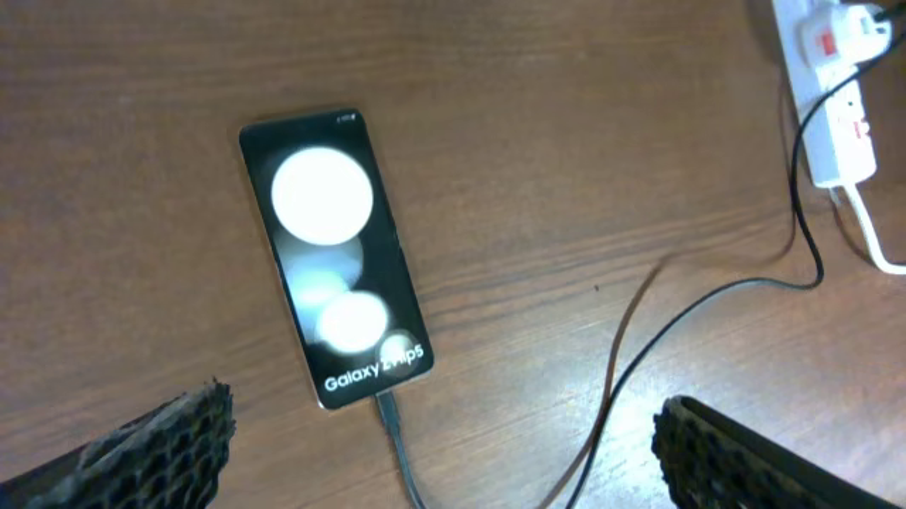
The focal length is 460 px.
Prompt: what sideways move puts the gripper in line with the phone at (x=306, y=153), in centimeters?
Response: Left by 8.4 centimeters.

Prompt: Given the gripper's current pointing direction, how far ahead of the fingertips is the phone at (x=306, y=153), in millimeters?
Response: 191 millimeters.

